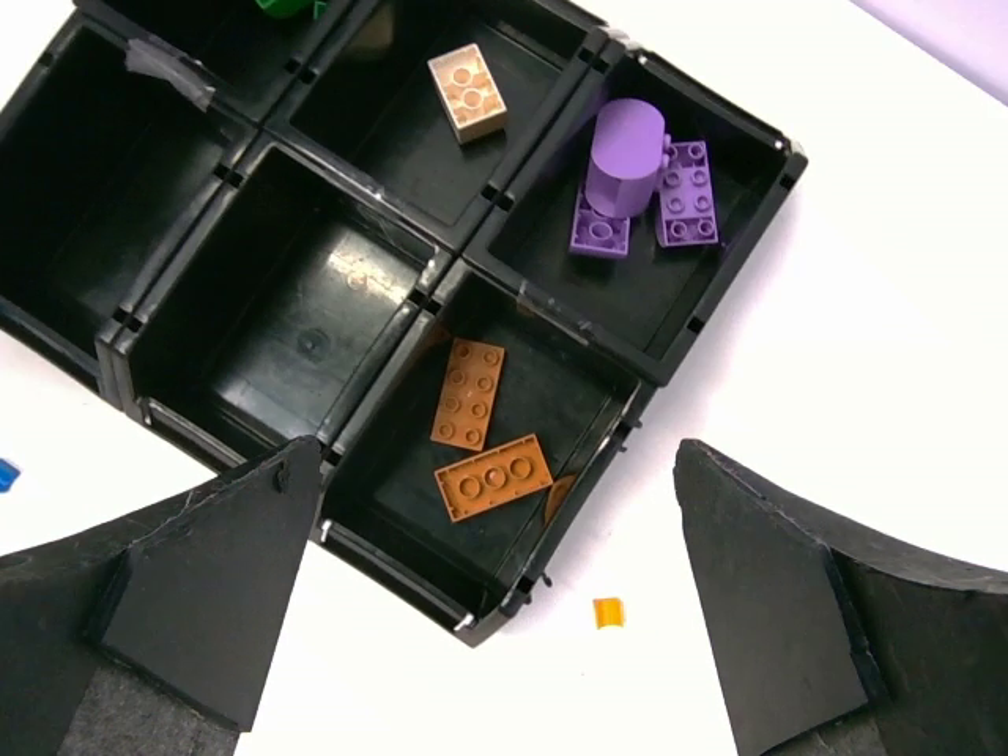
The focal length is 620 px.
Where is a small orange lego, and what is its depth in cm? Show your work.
Position in the image: (498, 476)
Edges: (442, 497), (544, 459)
Apparent size = sqrt((544 - 442)^2 + (497 - 459)^2) = 109 px
Actual size: about 6.5 cm
Depth = focal length * actual size / apparent size = 620 * 6.5 / 109 = 37.0 cm
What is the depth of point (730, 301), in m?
0.387
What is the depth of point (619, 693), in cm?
36.9
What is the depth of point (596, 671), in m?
0.370
